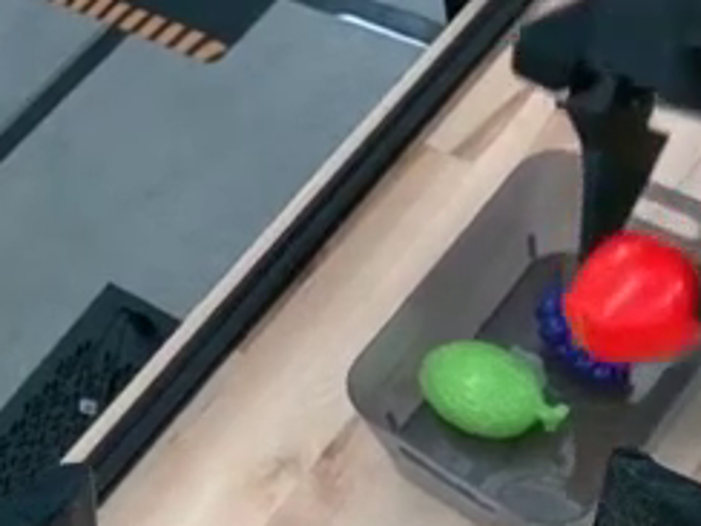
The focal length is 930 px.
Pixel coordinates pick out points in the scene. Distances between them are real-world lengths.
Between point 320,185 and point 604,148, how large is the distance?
0.255 metres

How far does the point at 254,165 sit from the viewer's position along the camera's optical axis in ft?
6.223

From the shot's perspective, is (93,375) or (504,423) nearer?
(504,423)

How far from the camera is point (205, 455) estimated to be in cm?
56.0

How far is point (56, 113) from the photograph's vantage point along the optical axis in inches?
83.79

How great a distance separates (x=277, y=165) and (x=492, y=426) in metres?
1.426

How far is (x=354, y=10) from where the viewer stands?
83.24 inches

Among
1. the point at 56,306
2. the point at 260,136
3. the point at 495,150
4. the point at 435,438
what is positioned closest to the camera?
the point at 435,438

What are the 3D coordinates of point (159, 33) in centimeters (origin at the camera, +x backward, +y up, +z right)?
(-221.6, 54.2, -45.7)

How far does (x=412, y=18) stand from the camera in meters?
2.057

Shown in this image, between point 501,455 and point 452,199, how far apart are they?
0.191 m

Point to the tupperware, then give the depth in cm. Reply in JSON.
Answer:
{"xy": [478, 449], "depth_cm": 52.9}

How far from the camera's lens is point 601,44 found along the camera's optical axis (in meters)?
0.419

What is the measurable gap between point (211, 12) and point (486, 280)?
180.1 cm

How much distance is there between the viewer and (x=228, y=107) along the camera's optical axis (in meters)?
2.013

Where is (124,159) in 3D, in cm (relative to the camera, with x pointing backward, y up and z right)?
(-199.2, 22.2, -48.9)

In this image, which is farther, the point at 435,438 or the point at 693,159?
the point at 693,159

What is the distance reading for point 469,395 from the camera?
0.501 m
